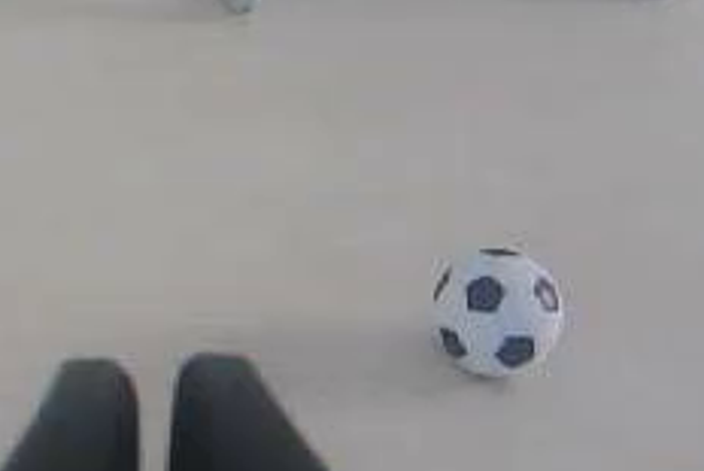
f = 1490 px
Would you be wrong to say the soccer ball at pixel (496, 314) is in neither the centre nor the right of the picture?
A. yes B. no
A
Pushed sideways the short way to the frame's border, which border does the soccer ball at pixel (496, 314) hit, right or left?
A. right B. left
A
